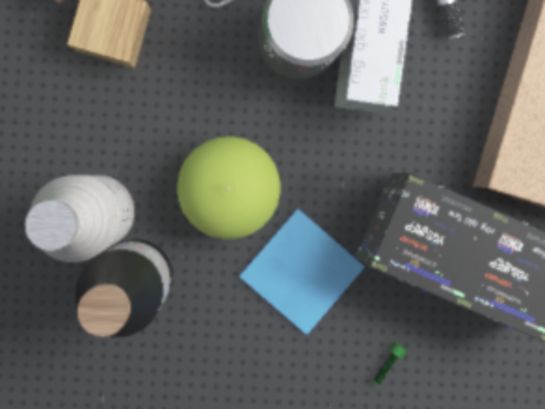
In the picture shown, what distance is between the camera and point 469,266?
2.660ft

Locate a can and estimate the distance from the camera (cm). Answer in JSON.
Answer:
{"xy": [304, 26], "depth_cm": 77.5}

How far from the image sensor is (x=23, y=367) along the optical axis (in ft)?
2.940

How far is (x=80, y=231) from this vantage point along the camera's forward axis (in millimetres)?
697

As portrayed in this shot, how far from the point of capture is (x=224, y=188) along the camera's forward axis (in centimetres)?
82.4

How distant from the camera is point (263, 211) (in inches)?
32.99

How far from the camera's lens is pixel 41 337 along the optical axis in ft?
2.940

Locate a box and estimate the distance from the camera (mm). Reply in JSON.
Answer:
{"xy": [469, 255], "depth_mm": 811}
